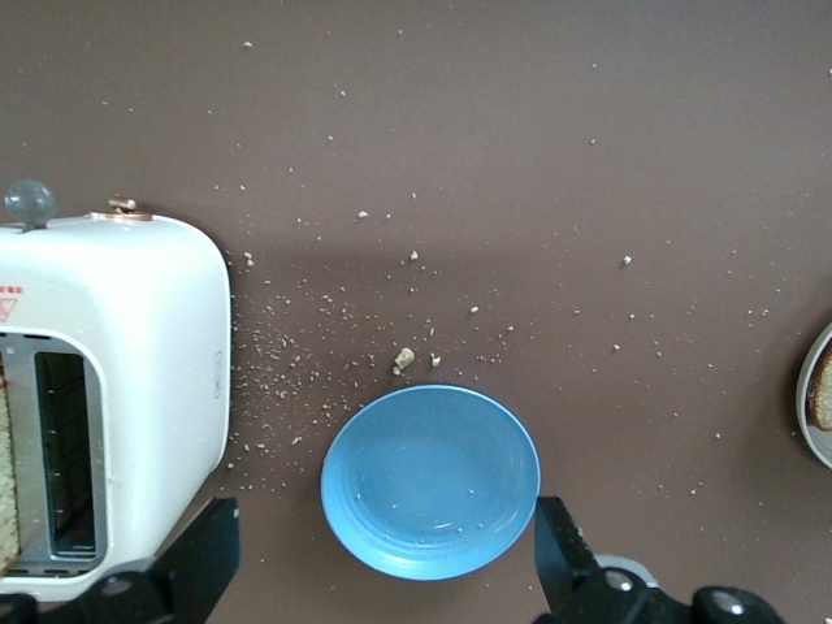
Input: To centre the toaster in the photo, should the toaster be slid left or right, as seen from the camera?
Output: right
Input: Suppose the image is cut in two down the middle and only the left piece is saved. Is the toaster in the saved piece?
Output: yes
